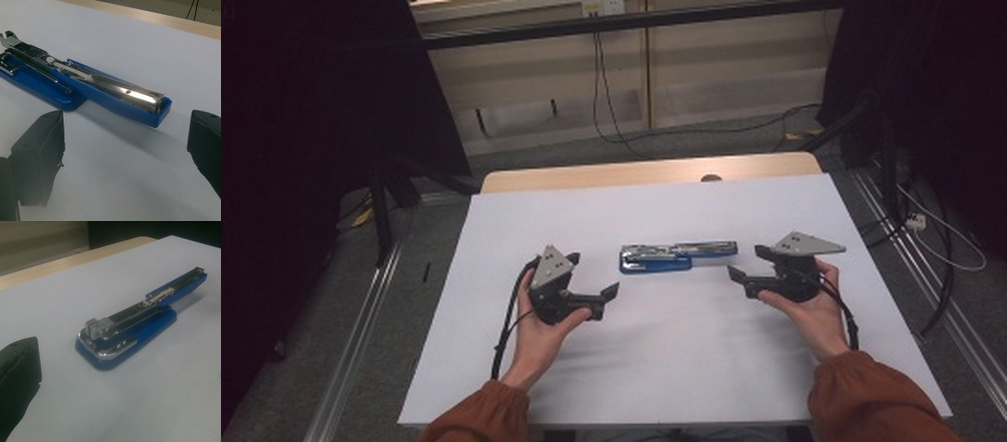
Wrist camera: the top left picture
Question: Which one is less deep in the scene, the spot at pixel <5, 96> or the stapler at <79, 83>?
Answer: Should be the stapler at <79, 83>.

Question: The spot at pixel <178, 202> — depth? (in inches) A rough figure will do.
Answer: Somewhere near 5 inches.

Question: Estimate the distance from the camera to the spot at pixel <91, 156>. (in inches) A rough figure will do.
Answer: Somewhere near 6 inches.

